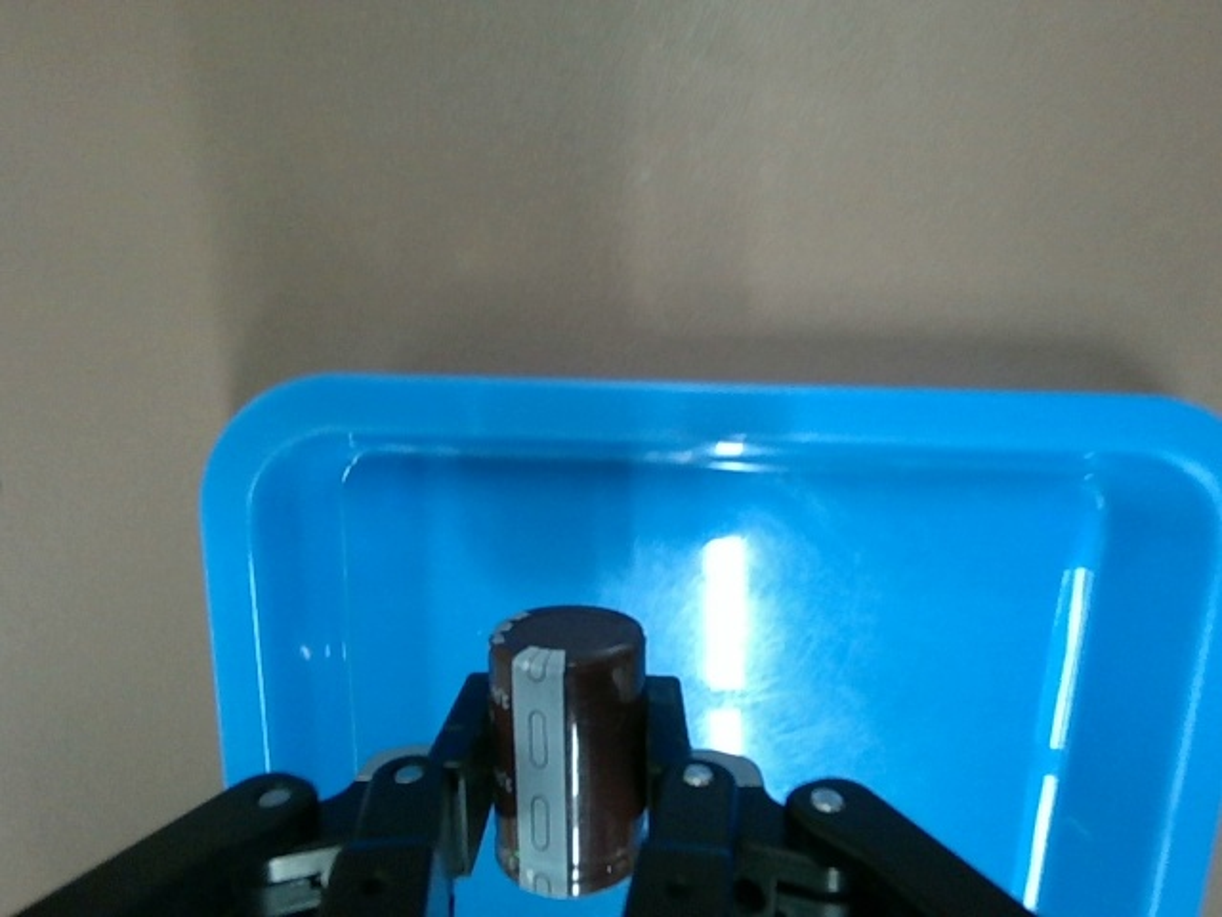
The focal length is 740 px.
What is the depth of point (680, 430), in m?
0.171
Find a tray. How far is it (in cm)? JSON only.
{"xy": [940, 600], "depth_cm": 21.1}
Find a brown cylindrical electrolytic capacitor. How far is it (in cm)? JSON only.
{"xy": [566, 663], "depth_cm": 12.5}
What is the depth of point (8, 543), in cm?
21.3
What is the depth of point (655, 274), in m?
0.196
